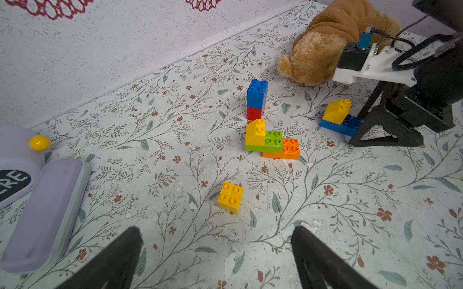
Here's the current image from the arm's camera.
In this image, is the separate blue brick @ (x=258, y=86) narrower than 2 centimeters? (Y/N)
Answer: N.
